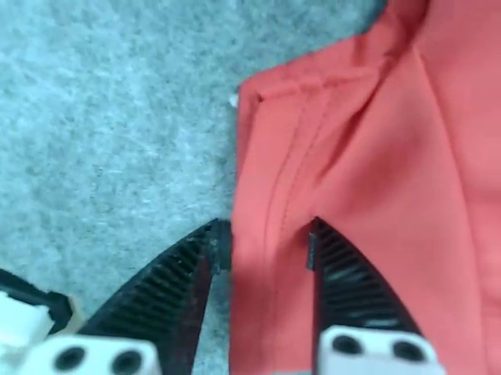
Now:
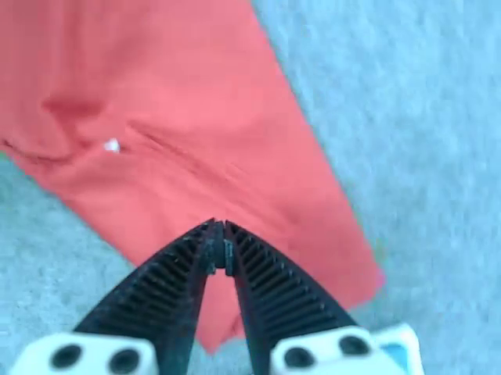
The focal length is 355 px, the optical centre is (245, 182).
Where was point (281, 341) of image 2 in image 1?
on the gripper
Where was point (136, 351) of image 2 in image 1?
on the gripper
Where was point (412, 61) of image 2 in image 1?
out of view
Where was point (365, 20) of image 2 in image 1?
out of view
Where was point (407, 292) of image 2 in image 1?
out of view
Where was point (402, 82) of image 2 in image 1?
out of view
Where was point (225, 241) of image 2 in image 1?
moved
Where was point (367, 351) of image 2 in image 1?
on the gripper
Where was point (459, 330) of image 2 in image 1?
out of view
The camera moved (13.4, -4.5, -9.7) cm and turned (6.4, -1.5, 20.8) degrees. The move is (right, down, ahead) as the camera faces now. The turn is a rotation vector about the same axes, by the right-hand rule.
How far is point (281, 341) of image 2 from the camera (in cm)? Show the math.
Match in image 1: it moves with the camera, so can't triangulate
Depth by eye ≈ 8.1 cm
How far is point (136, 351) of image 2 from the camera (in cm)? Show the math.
Match in image 1: it moves with the camera, so can't triangulate
Depth by eye ≈ 7.3 cm
